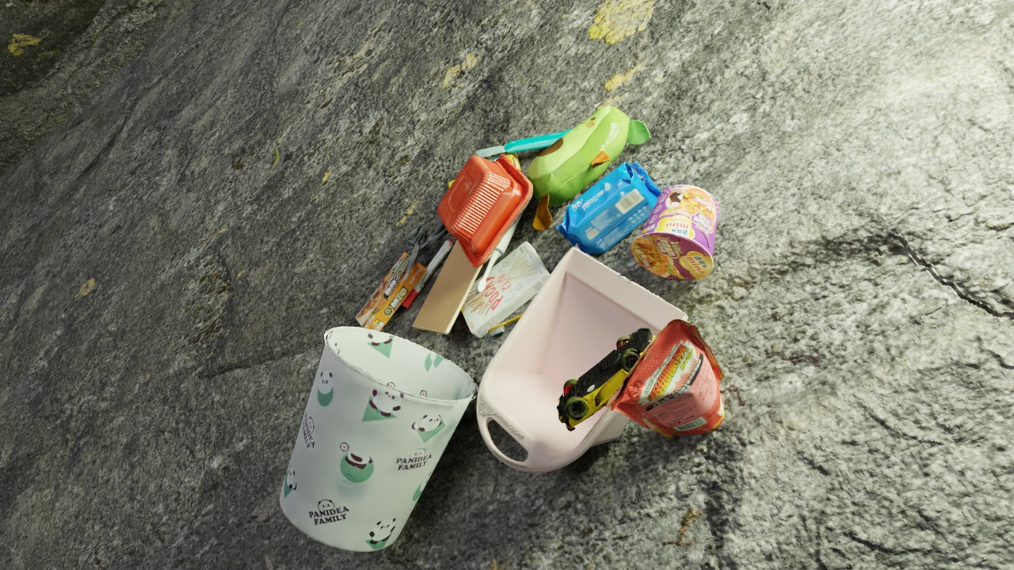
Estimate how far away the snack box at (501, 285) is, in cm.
117.9
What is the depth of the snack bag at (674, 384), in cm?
84.3
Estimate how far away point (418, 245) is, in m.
1.298
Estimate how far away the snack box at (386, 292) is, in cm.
131.0
